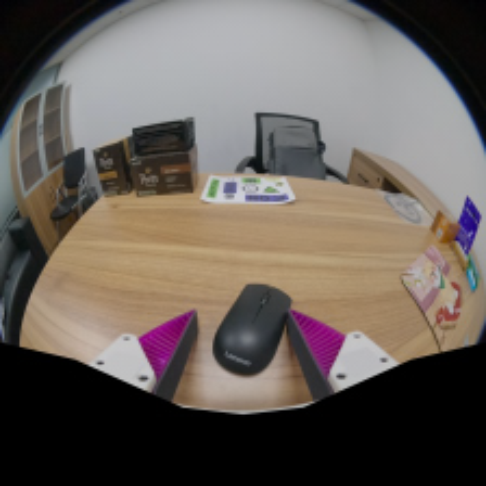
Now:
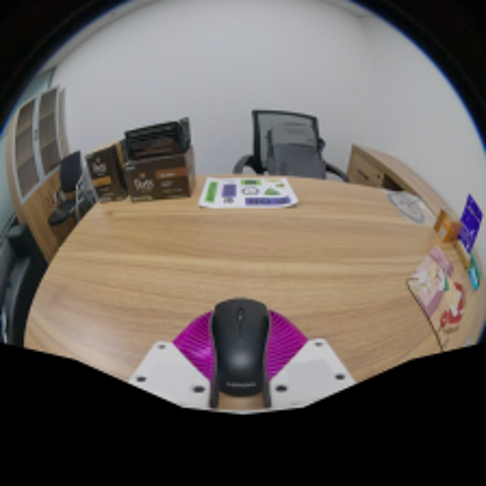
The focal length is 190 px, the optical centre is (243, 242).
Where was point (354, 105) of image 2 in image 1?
[356, 109]
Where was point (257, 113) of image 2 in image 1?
[259, 116]
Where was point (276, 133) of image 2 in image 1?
[278, 135]
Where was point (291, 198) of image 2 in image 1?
[289, 196]
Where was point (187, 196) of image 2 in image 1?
[190, 191]
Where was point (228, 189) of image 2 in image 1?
[229, 187]
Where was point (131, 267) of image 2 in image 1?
[134, 255]
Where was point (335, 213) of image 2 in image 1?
[331, 211]
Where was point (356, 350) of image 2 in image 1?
hidden
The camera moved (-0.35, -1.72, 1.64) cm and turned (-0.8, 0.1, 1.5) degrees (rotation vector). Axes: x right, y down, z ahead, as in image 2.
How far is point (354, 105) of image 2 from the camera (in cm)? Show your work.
Match in image 1: (356, 109)
Lens distortion: too large to triangulate
Estimated depth ≈ 105.3 cm
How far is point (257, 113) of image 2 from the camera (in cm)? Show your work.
Match in image 1: (259, 116)
Lens distortion: too large to triangulate
Estimated depth ≈ 95.0 cm
